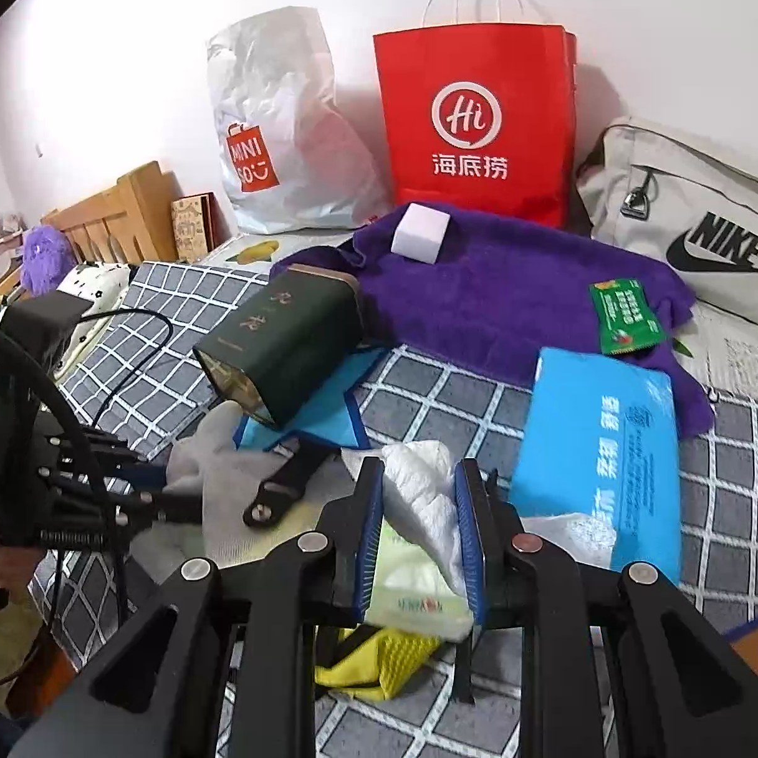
Sweeping your gaze from the left side of the picture, which of the blue tissue pack @ (600, 441) or the sponge @ (420, 230) would you notice later?
A. the blue tissue pack B. the sponge
A
Splitting the image down the middle and listing items per half, on which half's list, left or right, does the blue tissue pack @ (600, 441) not appear?
A. left B. right
A
Cropping slivers off the image's lower edge, which object is lost sooner, the sponge @ (420, 230) or the blue tissue pack @ (600, 441)?
A. the blue tissue pack B. the sponge
A
